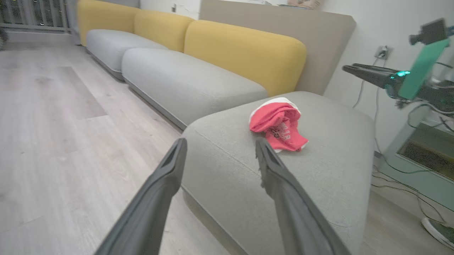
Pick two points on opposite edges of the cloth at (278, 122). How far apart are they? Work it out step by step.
Actual size ≈ 16.8 cm
Edges: (259, 106), (305, 145)
Size in the image = √((305 − 259)² + (145 − 106)²) = 60 px
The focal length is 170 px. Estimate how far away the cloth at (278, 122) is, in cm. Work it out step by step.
Depth = focal length × actual size / size in the image = 170 × 16.8 / 60 = 47.6 cm
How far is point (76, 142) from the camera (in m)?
0.851
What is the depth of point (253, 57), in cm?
130.0
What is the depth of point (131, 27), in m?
2.399
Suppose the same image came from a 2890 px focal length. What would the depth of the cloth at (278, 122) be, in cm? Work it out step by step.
Depth = focal length × actual size / size in the image = 2890 × 16.8 / 60 = 809.2 cm
